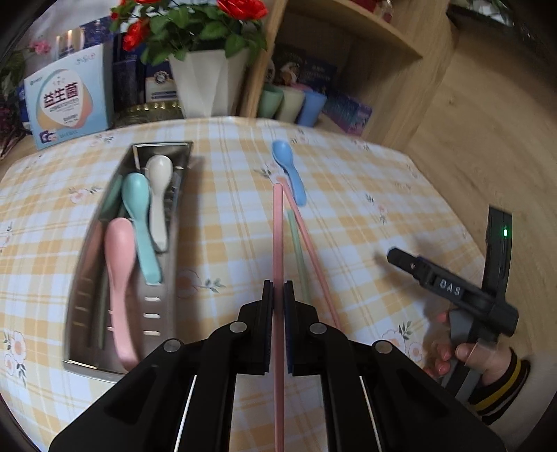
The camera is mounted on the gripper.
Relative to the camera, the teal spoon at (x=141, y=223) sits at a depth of 187 mm.
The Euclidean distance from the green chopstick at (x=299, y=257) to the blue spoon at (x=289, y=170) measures 142 mm.
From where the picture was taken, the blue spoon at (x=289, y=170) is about 310 mm away.
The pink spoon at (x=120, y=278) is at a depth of 150 mm.
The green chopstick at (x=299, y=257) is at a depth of 233 mm.
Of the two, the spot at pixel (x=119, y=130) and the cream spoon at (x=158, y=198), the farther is the spot at pixel (x=119, y=130).
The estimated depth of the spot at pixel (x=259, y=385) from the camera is 141 mm.
